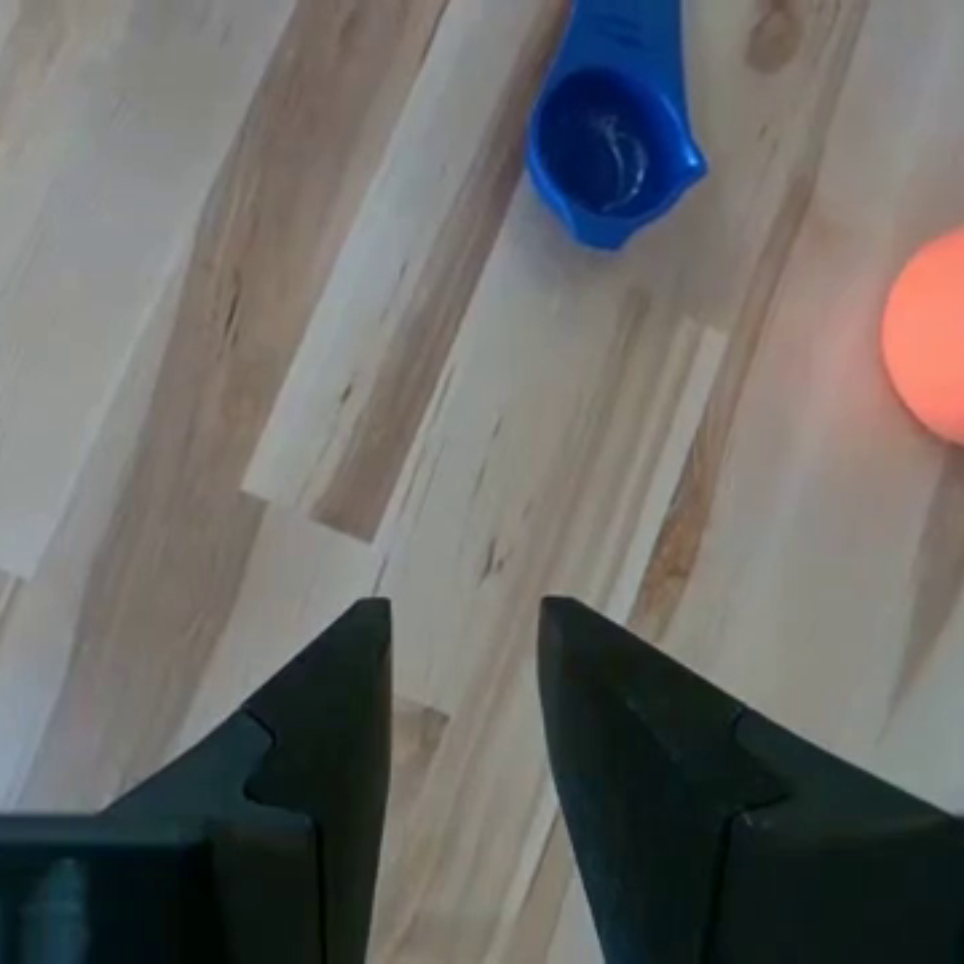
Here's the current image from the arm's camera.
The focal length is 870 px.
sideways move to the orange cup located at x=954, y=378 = Right by 17 cm.
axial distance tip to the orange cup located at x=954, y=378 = 17 cm.
